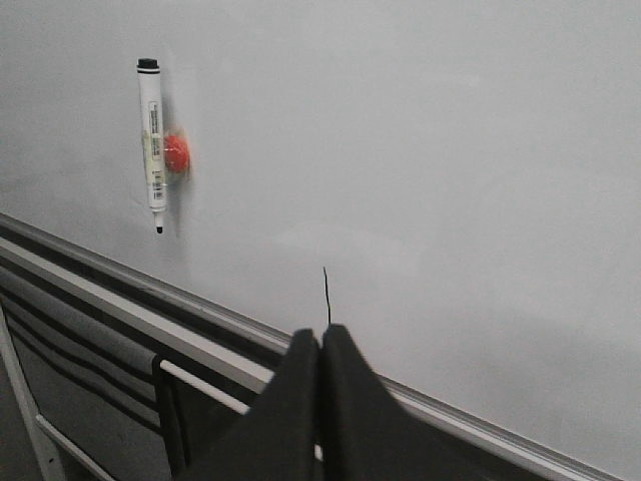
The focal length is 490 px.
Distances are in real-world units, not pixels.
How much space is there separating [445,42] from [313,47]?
0.263ft

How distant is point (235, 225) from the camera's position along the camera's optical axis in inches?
14.98

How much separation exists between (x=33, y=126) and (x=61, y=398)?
453 millimetres

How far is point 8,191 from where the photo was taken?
628mm

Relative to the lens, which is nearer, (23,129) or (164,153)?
(164,153)

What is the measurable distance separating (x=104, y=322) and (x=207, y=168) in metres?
0.324

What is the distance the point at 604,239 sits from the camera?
23.5 cm

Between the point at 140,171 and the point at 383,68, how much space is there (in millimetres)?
256

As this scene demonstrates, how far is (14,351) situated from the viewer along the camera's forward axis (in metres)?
0.865

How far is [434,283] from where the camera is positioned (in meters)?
0.295

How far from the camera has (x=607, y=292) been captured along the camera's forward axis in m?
0.242

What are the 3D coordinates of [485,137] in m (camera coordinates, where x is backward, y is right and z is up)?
(-0.249, 0.081, 0.047)

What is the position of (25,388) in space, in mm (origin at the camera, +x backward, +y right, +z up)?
(-899, -544, -287)

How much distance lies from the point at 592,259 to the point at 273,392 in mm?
210

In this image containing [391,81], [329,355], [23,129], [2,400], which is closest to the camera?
[329,355]

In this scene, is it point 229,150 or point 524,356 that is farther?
point 229,150

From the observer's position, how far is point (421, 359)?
0.322m

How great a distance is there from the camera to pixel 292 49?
0.297 metres

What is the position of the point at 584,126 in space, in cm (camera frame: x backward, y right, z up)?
(-22.2, 11.7, 4.6)

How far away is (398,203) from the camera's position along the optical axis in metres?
0.290

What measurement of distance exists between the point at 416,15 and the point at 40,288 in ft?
2.138

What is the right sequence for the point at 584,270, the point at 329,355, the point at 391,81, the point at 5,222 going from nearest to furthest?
the point at 329,355, the point at 584,270, the point at 391,81, the point at 5,222
